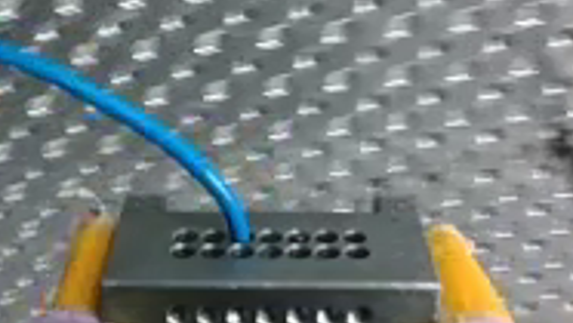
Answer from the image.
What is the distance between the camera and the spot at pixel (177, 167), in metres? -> 0.330 m
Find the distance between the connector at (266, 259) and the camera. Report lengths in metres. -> 0.117 m
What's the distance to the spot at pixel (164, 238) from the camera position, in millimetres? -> 121 mm
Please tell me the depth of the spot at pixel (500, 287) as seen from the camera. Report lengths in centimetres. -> 38.1 cm
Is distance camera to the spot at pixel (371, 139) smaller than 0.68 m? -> Yes
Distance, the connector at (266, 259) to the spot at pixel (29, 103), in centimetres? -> 21.0 cm
